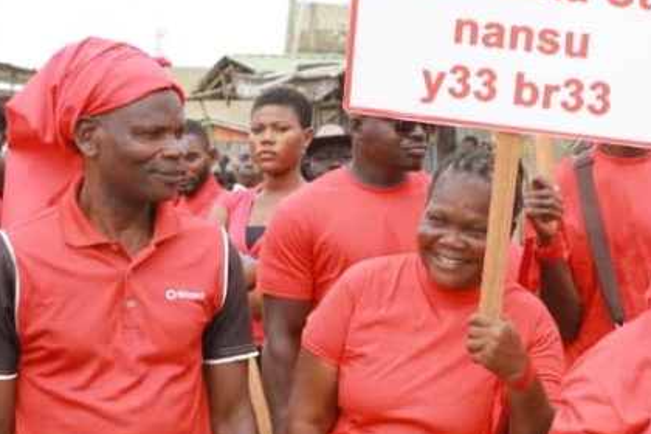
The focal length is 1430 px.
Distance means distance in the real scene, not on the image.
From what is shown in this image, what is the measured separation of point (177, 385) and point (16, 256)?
48 centimetres

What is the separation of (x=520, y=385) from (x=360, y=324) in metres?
0.47

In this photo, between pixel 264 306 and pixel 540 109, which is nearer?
pixel 540 109

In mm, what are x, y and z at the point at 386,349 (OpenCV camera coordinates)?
(159, 344, 3730)

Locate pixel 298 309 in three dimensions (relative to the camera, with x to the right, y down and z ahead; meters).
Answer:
(-0.09, 0.31, 4.86)

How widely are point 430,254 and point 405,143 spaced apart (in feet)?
3.62

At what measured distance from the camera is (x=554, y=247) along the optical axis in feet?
16.2

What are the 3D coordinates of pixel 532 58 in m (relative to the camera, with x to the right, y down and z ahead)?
(0.52, -0.40, 3.55)

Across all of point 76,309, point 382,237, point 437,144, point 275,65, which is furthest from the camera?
point 275,65

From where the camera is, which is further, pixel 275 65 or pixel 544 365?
pixel 275 65

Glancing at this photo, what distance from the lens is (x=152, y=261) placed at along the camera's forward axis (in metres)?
3.50

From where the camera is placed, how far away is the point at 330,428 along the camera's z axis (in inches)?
151

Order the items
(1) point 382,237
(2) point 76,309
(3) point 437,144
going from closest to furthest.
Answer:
1. (2) point 76,309
2. (1) point 382,237
3. (3) point 437,144

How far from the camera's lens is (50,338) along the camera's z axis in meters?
3.38

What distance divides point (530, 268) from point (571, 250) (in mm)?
248

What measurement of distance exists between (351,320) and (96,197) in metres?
0.74

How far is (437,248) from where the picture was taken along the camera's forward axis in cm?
378

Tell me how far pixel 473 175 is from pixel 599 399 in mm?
962

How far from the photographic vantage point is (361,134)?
4.92 meters

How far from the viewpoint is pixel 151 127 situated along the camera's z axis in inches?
135

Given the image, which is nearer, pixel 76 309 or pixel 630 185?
pixel 76 309

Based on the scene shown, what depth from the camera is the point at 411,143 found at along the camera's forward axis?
487 centimetres

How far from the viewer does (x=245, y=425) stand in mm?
3648
